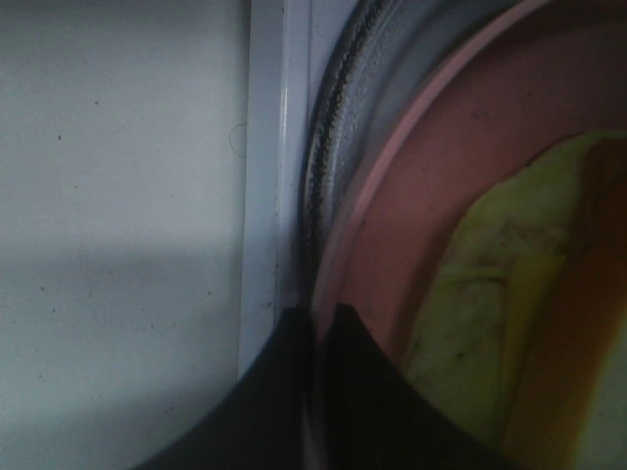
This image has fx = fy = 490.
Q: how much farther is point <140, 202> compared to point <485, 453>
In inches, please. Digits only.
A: 4.0
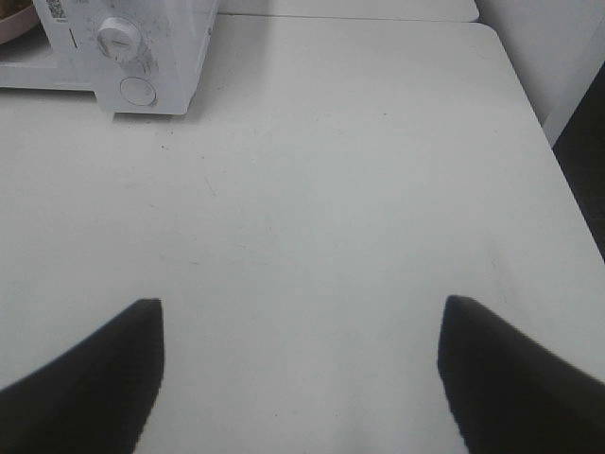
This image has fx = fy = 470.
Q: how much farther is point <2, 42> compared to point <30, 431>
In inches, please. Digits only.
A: 17.6
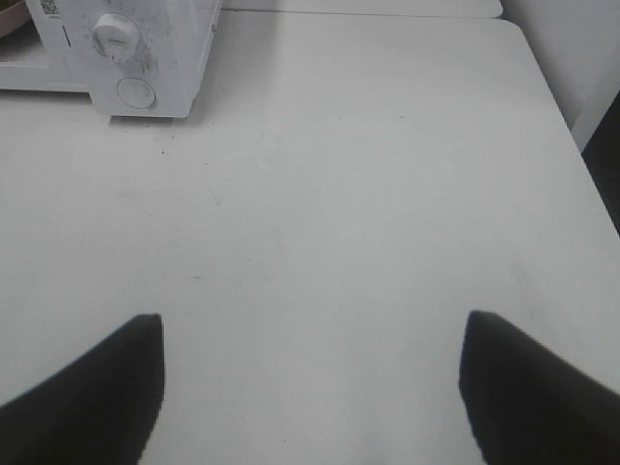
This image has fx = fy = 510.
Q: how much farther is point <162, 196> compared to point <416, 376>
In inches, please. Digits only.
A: 4.2
